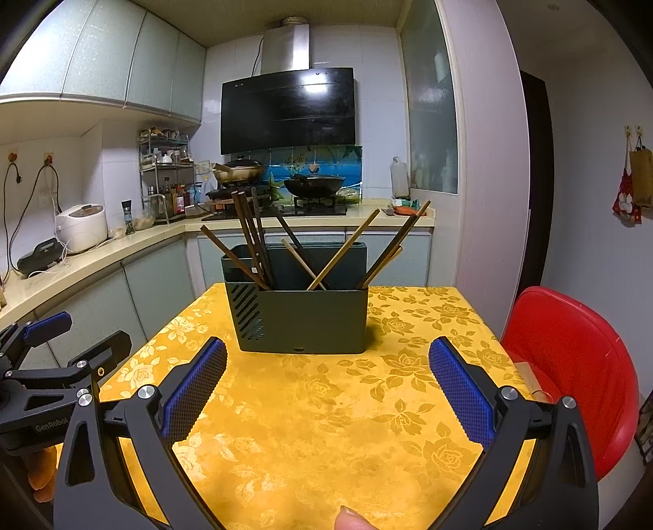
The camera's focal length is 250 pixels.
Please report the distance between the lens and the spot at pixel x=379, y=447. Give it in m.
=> Roughly 0.219 m from the viewpoint.
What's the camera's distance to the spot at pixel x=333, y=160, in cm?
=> 146.2 cm from the camera.
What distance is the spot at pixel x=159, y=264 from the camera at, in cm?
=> It's roughly 93.5 cm from the lens.
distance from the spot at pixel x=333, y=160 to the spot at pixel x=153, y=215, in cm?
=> Approximately 114.9 cm.
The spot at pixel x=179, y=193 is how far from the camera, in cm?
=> Roughly 134.6 cm.
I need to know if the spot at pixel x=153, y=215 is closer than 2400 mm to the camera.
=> yes
